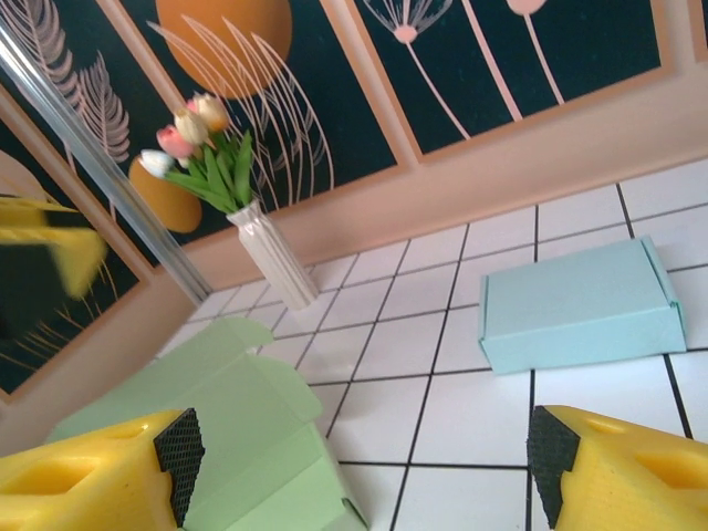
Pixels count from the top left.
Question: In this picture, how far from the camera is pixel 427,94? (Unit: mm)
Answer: Roughly 613 millimetres from the viewpoint.

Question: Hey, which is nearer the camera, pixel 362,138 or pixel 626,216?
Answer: pixel 626,216

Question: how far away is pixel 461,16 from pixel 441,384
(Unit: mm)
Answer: Close to 449 millimetres.

